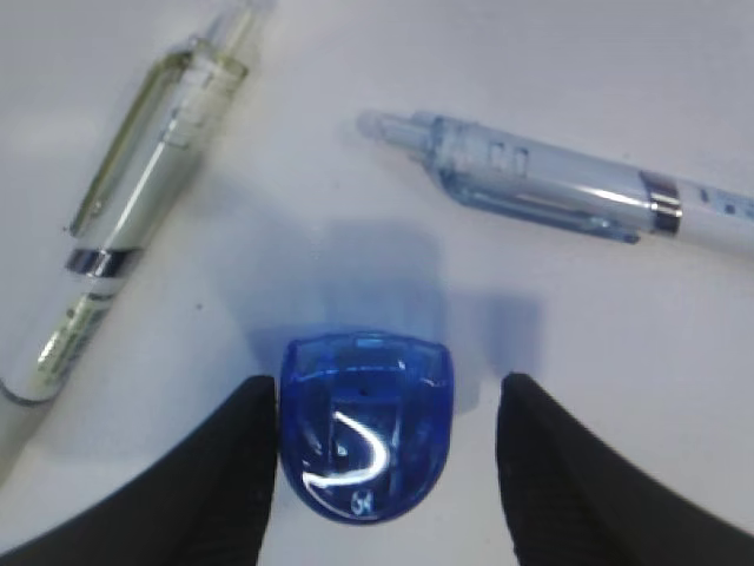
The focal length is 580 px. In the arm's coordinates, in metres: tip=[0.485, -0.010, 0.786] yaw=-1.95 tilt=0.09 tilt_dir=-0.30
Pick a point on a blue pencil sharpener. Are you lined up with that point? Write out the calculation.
Blue pencil sharpener: pixel (364, 422)
Where the gripper would land: (388, 416)
Offset right in the image ~ -0.005 m
Offset up in the image ~ -0.001 m
Image right, in the arm's axes = (cos(yaw), sin(yaw)) = (cos(-1.95), sin(-1.95)) = (-0.370, -0.929)
Image up, in the arm's axes = (-sin(yaw), cos(yaw)) = (0.929, -0.370)
Move = offset right * image right + offset up * image up = -0.005 * (-0.370, -0.929) + (-0.001) * (0.929, -0.370) = (0.001, 0.005) m
New position = tip + move = (0.485, -0.010) + (0.001, 0.005) = (0.486, -0.005) m
Length of the move = sqrt(0.001**2 + 0.005**2) = 0.005 m
Lined up (within 0.02 m)? 0.005 < 0.02, so yes
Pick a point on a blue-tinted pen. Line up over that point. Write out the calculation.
Blue-tinted pen: pixel (555, 195)
Where the gripper would land: (388, 416)
Offset right in the image ~ 0.033 m
Offset up in the image ~ 0.045 m
Image right, in the arm's axes = (cos(yaw), sin(yaw)) = (cos(-1.95), sin(-1.95)) = (-0.370, -0.929)
Image up, in the arm's axes = (-sin(yaw), cos(yaw)) = (0.929, -0.370)
Move = offset right * image right + offset up * image up = 0.033 * (-0.370, -0.929) + 0.045 * (0.929, -0.370) = (0.030, -0.047) m
New position = tip + move = (0.485, -0.010) + (0.030, -0.047) = (0.515, -0.057) m
Length of the move = sqrt(0.030**2 + (-0.047)**2) = 0.056 m
Lined up before the move (within 0.02 m)? 0.056 >= 0.02, so no
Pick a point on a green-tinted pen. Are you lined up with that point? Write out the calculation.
Green-tinted pen: pixel (129, 202)
Where the gripper would land: (388, 416)
Offset right in the image ~ -0.051 m
Offset up in the image ~ 0.043 m
Image right, in the arm's axes = (cos(yaw), sin(yaw)) = (cos(-1.95), sin(-1.95)) = (-0.370, -0.929)
Image up, in the arm's axes = (-sin(yaw), cos(yaw)) = (0.929, -0.370)
Move = offset right * image right + offset up * image up = -0.051 * (-0.370, -0.929) + 0.043 * (0.929, -0.370) = (0.059, 0.031) m
New position = tip + move = (0.485, -0.010) + (0.059, 0.031) = (0.544, 0.021) m
Length of the move = sqrt(0.059**2 + 0.031**2) = 0.067 m
Lined up (within 0.02 m)? 0.067 >= 0.02, so no
